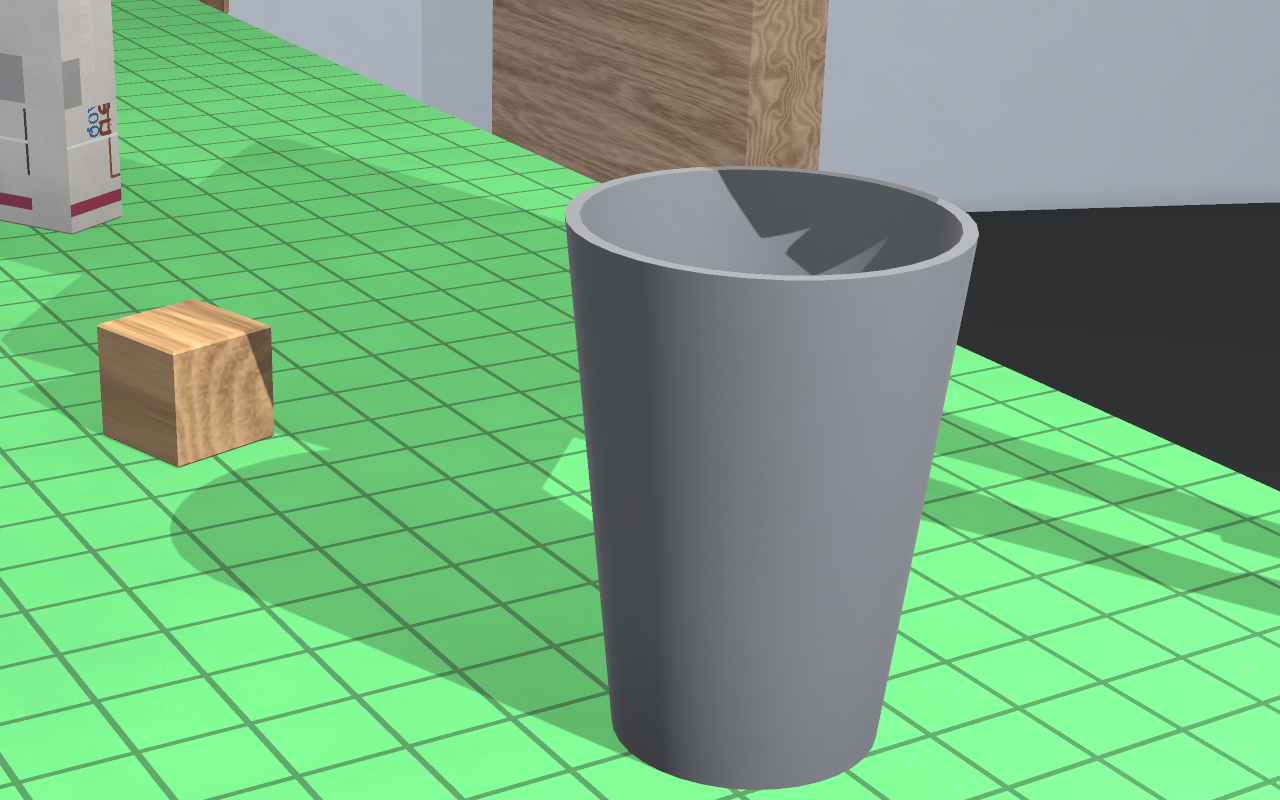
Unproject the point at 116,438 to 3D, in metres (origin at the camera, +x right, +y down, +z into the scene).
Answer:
(-0.147, 0.011, 0.612)

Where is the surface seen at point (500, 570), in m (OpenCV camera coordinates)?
(-0.035, 0.042, 0.542)

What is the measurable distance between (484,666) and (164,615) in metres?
0.080

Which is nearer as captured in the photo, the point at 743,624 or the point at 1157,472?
the point at 743,624

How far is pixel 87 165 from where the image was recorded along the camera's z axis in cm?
80.0

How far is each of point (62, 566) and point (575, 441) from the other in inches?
6.08

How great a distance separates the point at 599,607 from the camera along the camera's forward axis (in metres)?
0.524

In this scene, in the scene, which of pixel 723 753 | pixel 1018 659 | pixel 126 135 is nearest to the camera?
pixel 723 753

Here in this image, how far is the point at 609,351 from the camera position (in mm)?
420

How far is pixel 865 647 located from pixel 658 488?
0.057 meters

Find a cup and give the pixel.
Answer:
(759,452)

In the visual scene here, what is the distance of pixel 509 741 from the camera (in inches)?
18.22

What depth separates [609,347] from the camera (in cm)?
42.0

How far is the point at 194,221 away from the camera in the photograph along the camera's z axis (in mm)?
822

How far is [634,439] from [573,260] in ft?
0.122

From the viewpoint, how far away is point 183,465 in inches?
23.53

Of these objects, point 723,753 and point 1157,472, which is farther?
point 1157,472

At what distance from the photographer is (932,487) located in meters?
0.601
